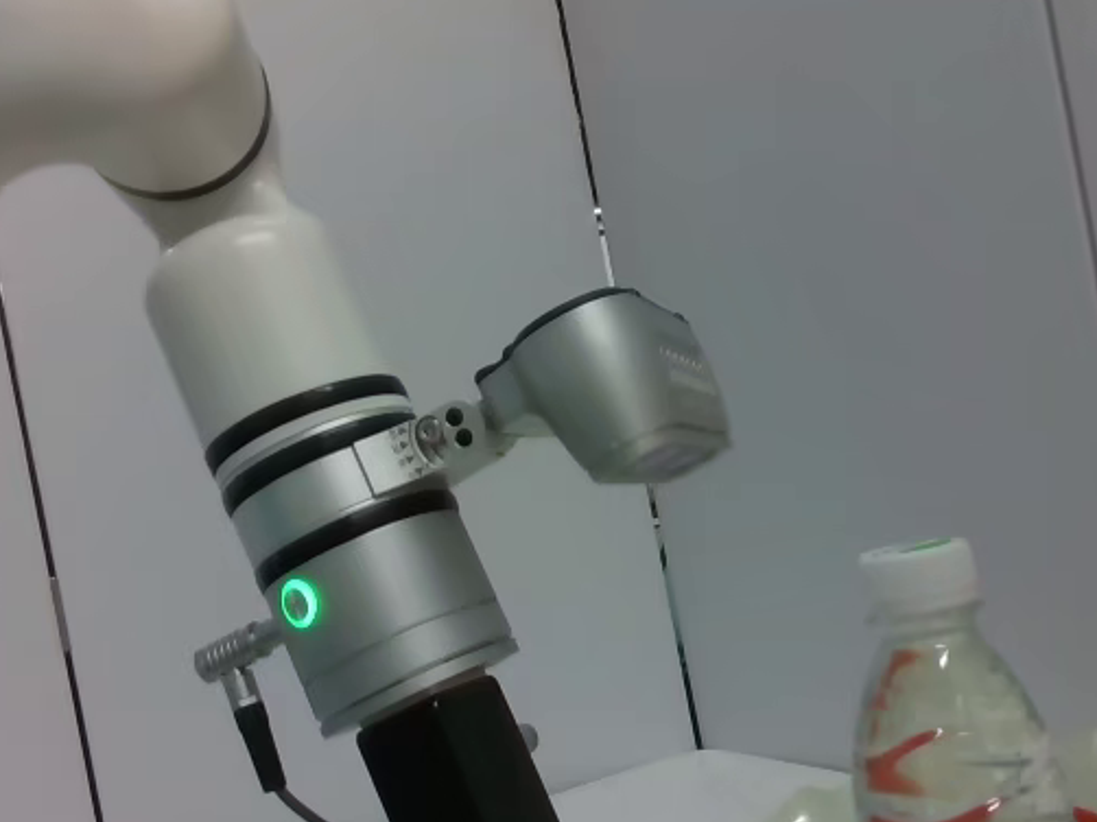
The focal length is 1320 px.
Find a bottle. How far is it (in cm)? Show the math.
Location: (960, 814)
Opposite edges: (855, 790), (1055, 759)
Size in pixels = sqrt((1055 - 855)^2 + (790 - 759)^2) = 202 px
Physical size ≈ 5.5 cm
Distance from the camera = focal length * physical size / size in pixels = 1320 * 5.5 / 202 = 35.9 cm
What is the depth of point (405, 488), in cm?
38.0
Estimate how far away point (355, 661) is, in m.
0.368
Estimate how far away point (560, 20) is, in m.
0.949
